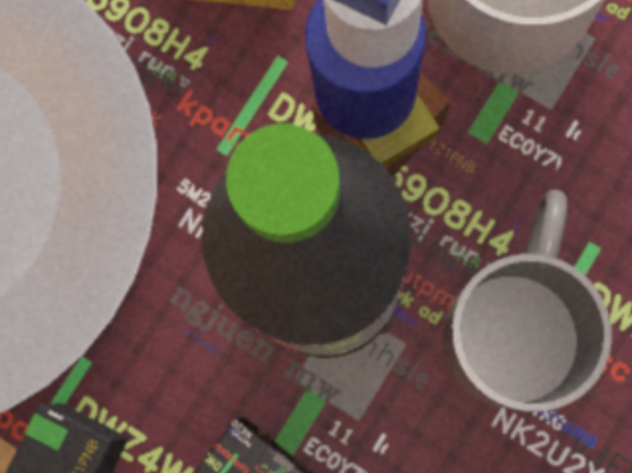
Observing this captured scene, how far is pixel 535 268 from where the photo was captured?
559mm

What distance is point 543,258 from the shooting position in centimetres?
53.4

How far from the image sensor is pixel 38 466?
0.564m

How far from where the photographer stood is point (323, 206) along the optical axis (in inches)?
12.37

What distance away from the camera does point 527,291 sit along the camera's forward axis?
1.984 feet

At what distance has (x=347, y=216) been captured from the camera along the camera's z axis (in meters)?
0.379
